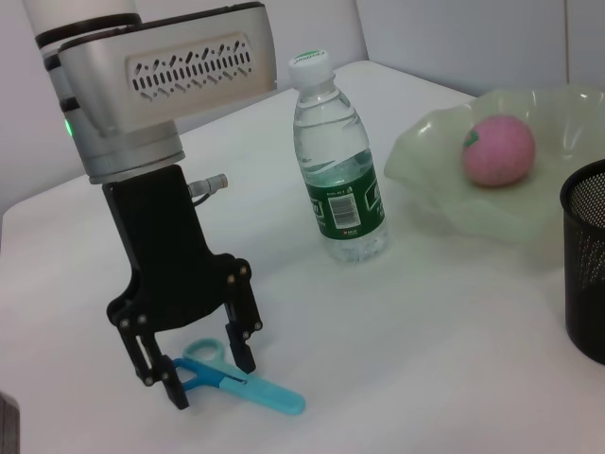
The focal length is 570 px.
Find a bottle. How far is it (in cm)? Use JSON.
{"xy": [331, 136], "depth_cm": 43.8}
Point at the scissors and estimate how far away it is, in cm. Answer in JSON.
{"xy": [213, 373], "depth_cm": 42.7}
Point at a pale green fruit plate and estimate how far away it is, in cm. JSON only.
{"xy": [563, 117], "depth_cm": 54.0}
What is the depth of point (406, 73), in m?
0.856
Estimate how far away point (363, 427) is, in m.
0.362
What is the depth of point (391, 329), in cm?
42.5
